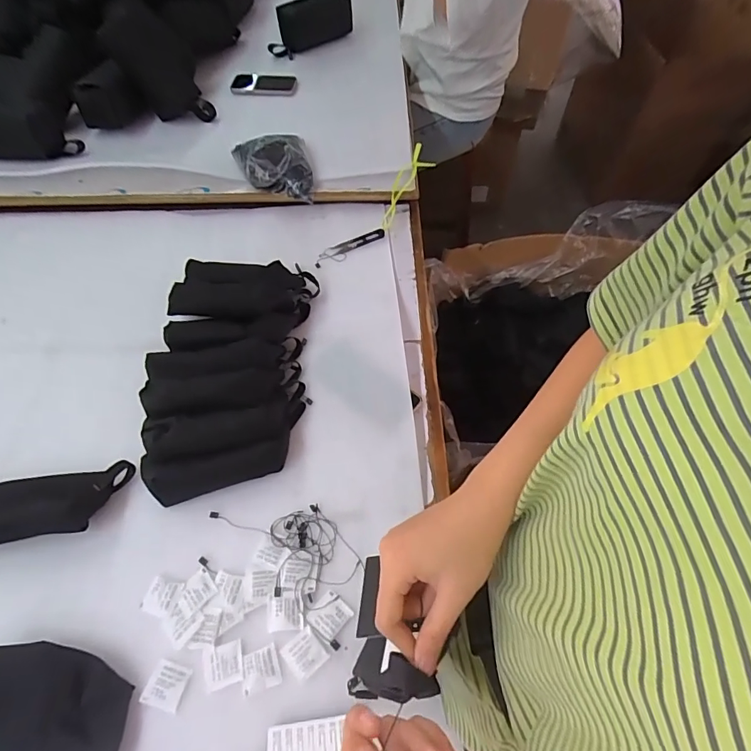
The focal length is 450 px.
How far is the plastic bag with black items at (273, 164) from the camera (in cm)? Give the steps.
Endpoints: (239, 167), (311, 168)
Physical size ~ 13.7 cm
Size in pixels = sqrt((311 - 239)**2 + (168 - 167)**2) = 72 px
Depth = focal length * physical size / size in pixels = 450 * 13.7 / 72 = 85.6 cm
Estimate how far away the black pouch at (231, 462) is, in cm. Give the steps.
Endpoints: (140, 470), (303, 412)
Physical size ~ 22.7 cm
Size in pixels = sqrt((303 - 140)**2 + (470 - 412)**2) = 173 px
Depth = focal length * physical size / size in pixels = 450 * 22.7 / 173 = 59.0 cm
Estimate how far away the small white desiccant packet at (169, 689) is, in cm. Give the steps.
Endpoints: (175, 662), (156, 708)
Physical size ~ 5.2 cm
Size in pixels = sqrt((175 - 156)**2 + (708 - 662)**2) = 50 px
Depth = focal length * physical size / size in pixels = 450 * 5.2 / 50 = 46.8 cm
